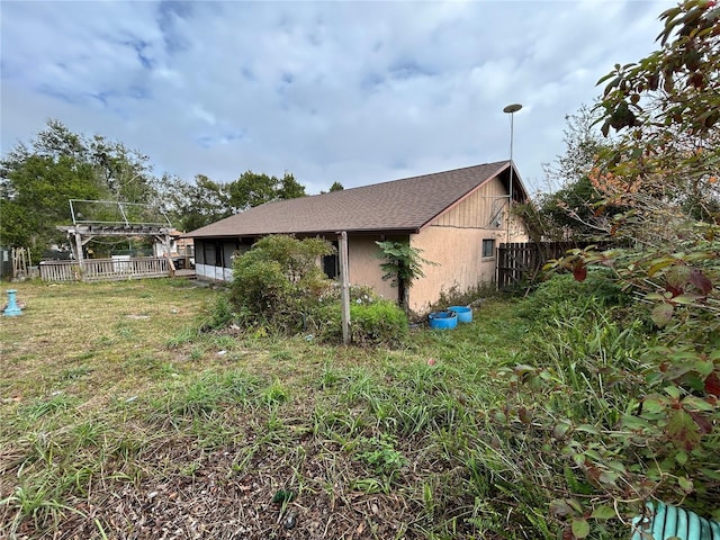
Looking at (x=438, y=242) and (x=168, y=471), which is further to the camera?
(x=438, y=242)

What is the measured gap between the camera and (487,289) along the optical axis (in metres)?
9.42

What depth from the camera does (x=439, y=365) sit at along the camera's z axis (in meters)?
3.68

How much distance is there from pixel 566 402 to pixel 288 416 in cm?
229

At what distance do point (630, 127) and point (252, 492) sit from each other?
310 centimetres

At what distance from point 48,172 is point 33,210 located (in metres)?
2.56

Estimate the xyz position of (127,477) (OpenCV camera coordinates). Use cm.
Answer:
(-163, 146, 213)

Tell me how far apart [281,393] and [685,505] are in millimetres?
2828

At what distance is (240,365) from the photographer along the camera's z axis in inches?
163

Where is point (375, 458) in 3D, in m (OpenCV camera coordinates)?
(0.11, 1.38, 2.22)

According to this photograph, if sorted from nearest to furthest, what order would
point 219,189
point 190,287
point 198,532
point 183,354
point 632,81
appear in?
point 632,81
point 198,532
point 183,354
point 190,287
point 219,189

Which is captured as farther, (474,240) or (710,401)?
(474,240)

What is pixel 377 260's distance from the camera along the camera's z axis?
7.71 meters

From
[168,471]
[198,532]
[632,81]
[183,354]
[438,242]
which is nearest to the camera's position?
[632,81]

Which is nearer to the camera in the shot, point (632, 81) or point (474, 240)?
point (632, 81)

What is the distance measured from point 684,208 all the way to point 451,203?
4082 mm

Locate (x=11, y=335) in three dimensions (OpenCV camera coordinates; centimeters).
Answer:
(-673, 127, 586)

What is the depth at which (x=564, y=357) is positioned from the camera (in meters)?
3.14

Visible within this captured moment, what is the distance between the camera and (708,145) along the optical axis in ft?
6.17

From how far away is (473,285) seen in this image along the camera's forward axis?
902 centimetres

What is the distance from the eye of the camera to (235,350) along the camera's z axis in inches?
188

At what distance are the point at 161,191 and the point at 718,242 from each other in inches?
1390

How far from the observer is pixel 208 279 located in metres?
14.8
